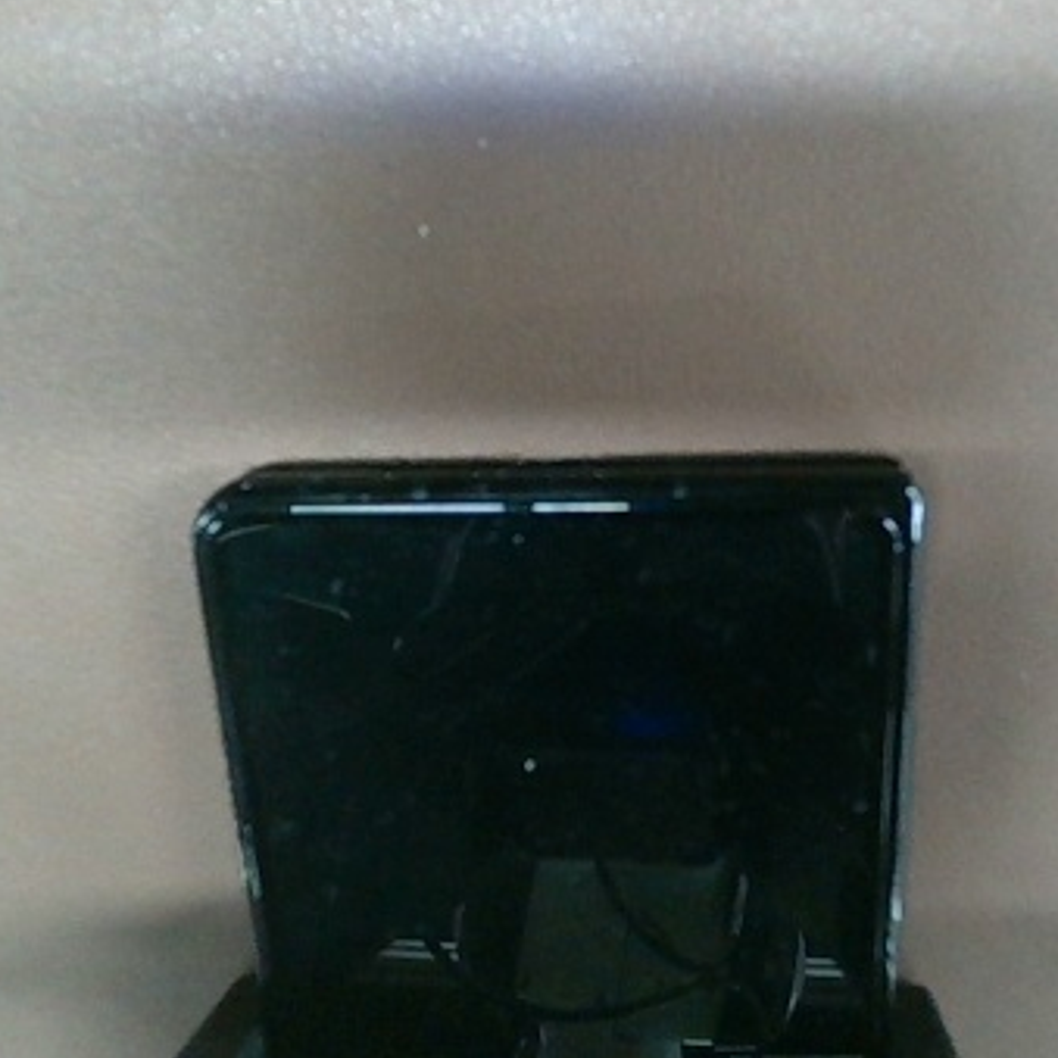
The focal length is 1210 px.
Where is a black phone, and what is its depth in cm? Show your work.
Location: (563, 719)
Endpoints: (251, 895), (897, 895)
Span in pixels = 897 − 251 = 646 px
Actual span ≈ 7.0 cm
Distance from the camera = focal length × actual span ÷ span in pixels = 1210 × 7.0 ÷ 646 = 13.1 cm
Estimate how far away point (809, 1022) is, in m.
0.134
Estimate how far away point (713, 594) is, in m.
0.119
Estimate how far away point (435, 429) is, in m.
0.123
